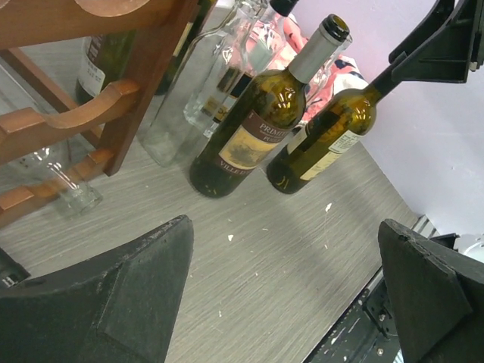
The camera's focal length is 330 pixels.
Query: If this image had been mistakenly mirrored left-to-right, on which side of the wine bottle located at (262,118) would the labelled bottle located at (170,133) appear, right or left?
(1) left (2) right
Result: 2
Query: Is a leftward move in the image the correct choice for getting from the labelled bottle located at (170,133) to the wine bottle located at (262,118)?
(1) yes (2) no
Result: 2
